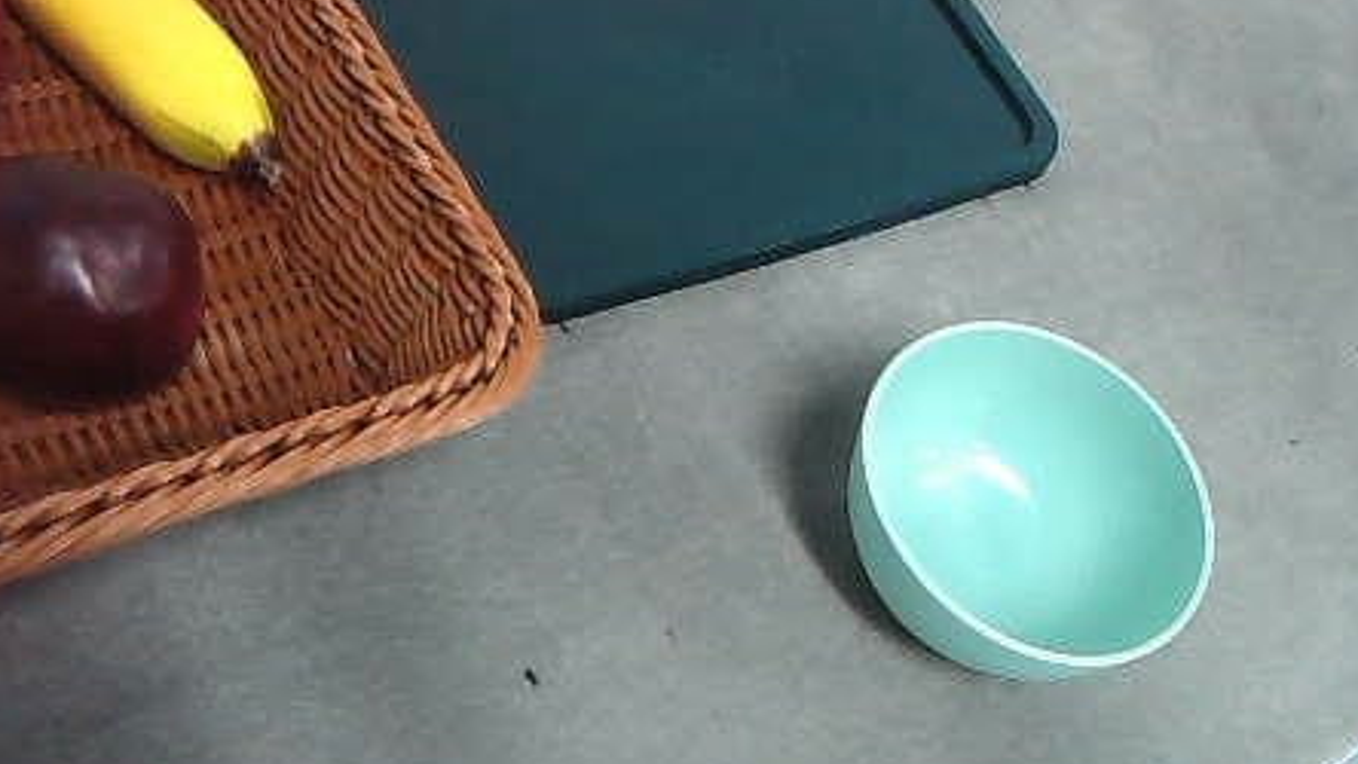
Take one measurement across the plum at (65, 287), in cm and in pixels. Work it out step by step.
True size ≈ 6.1 cm
Edge pixels: (65, 157), (65, 407)
Size in the image = 407 − 157 = 250 px
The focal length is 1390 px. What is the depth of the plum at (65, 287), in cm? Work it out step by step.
Depth = focal length × true size ÷ size in the image = 1390 × 6.1 ÷ 250 = 33.9 cm
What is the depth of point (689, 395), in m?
0.459
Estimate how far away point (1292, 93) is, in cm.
67.6
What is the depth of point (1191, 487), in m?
0.452
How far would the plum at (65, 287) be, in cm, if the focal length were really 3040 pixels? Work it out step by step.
Depth = focal length × true size ÷ size in the image = 3040 × 6.1 ÷ 250 = 74.2 cm
